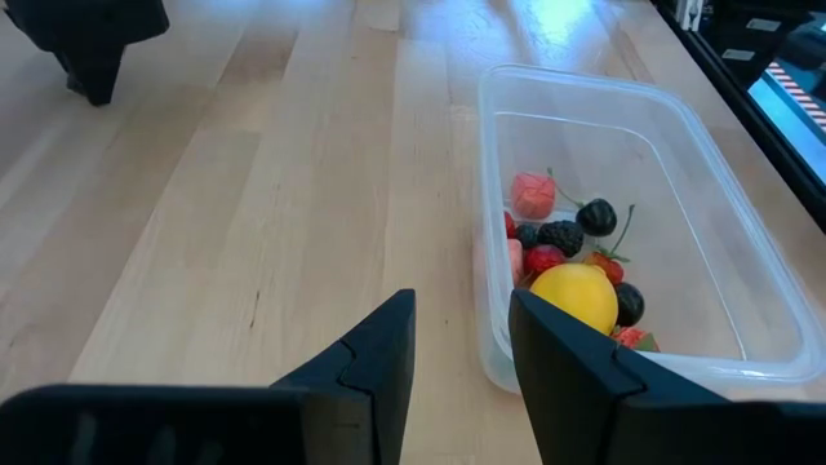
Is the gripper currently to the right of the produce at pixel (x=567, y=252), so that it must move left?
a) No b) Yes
a
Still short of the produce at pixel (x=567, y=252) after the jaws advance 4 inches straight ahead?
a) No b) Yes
b
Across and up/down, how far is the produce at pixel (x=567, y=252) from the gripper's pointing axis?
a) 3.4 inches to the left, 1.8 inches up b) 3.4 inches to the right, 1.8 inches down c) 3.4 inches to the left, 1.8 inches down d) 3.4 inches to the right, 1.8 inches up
b
